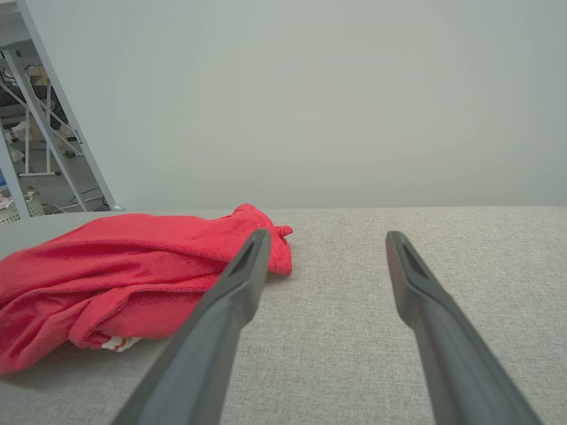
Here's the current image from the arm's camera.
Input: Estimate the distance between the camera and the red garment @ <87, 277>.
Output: Depth: 9.7 inches.
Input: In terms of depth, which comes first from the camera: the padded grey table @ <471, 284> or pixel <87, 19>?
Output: The padded grey table @ <471, 284>.
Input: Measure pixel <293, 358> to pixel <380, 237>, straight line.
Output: Approximately 7.2 inches.
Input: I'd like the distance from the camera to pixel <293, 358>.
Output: Its depth is about 8.6 inches.
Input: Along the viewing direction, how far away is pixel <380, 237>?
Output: It's about 13.4 inches away.
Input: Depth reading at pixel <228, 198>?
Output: It's roughly 29.5 inches from the lens.
